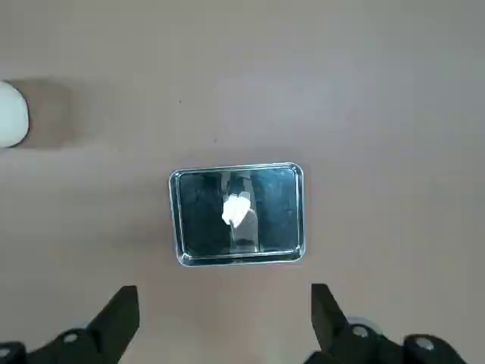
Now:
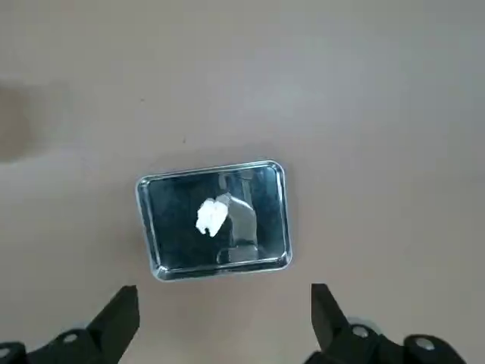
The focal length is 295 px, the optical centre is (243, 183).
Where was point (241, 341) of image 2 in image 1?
[252, 327]
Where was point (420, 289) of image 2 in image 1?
[417, 286]
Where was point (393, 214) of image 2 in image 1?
[397, 216]
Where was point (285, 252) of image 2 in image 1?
[298, 246]
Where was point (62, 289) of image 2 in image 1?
[91, 270]
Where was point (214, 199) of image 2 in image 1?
[238, 195]
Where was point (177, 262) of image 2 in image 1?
[200, 249]
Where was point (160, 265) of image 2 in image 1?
[184, 251]
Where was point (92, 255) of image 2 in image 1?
[121, 241]
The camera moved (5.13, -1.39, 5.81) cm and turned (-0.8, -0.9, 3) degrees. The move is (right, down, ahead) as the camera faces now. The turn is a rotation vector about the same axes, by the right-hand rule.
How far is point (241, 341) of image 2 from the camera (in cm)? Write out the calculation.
In image 1: (252, 327)
Lens distortion: small
With the camera's turn undone = (252, 327) rotated by (0.8, 0.9, -3) degrees = (264, 321)
Parallax in x = 264 - 241 = 23 px
Pixels from centre = 264 - 243 = 21 px
Depth = (focal length · move right - pixels from centre · move ahead) / parallax = (295 · 5.13 - 21 · 5.81) / 23 = (1513.35 - 122.01) / 23 = 1391.34 / 23 = 60.5 cm
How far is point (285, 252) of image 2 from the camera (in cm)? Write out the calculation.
In image 1: (298, 246)
Lens distortion: small
With the camera's turn undone = (298, 246) rotated by (0.8, 0.9, -3) degrees = (306, 239)
Parallax in x = 306 - 285 = 21 px
Pixels from centre = 306 - 243 = 63 px
Depth = (focal length · move right - pixels from centre · move ahead) / parallax = (295 · 5.13 - 63 · 5.81) / 21 = (1513.35 - 366.03) / 21 = 1147.32 / 21 = 54.6 cm
